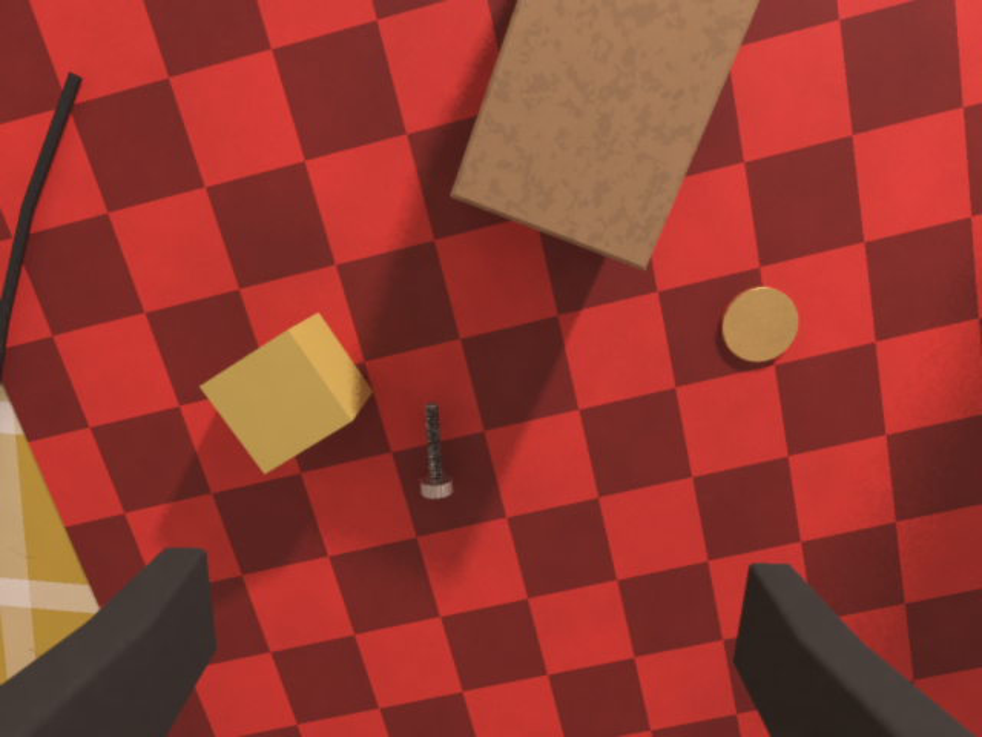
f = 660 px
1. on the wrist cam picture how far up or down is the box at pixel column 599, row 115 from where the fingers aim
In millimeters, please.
Up: 76 mm.
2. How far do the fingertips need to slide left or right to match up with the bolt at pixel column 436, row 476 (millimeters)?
Left: 14 mm.
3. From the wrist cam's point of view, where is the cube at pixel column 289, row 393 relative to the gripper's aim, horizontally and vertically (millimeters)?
Left: 48 mm, up: 13 mm.
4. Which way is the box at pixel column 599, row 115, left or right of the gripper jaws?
Right.
